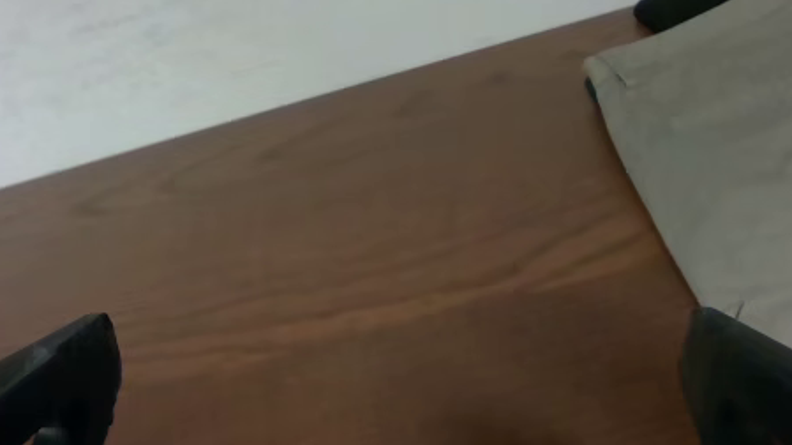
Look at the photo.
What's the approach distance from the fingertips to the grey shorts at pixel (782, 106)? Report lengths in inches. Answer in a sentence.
The gripper's remaining advance to be level with the grey shorts is 9.4 inches.
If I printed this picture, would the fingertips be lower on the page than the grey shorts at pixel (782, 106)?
Yes.
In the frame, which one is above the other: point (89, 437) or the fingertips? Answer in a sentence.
The fingertips appear above point (89, 437) in the frame.
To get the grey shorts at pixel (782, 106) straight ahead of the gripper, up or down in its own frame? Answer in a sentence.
In the gripper's frame, pointing straight at the grey shorts at pixel (782, 106) requires the gripper to move down.
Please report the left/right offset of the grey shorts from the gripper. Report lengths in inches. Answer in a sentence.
The left/right gap between the gripper fingers and the grey shorts measures 8.7 inches to the right.
